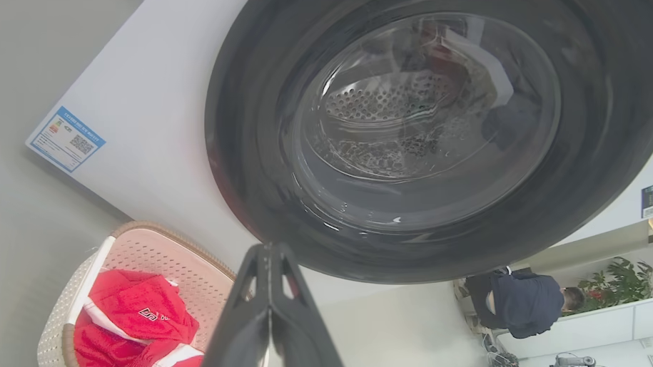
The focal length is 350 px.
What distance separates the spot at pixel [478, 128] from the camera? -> Somewhere near 46.5cm.
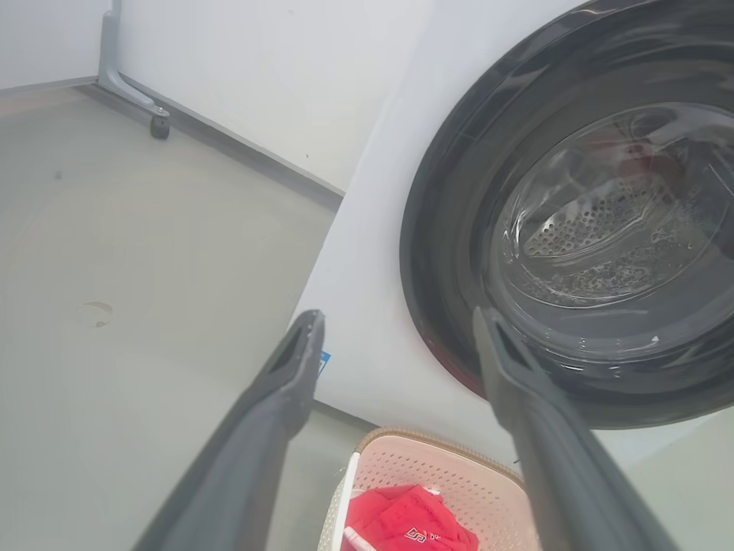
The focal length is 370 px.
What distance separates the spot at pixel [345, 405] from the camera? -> Somewhere near 61.8cm.
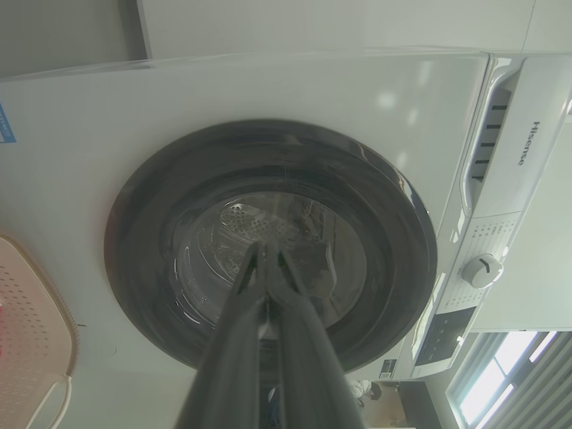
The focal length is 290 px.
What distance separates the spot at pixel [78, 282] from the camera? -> Somewhere near 49.7cm.
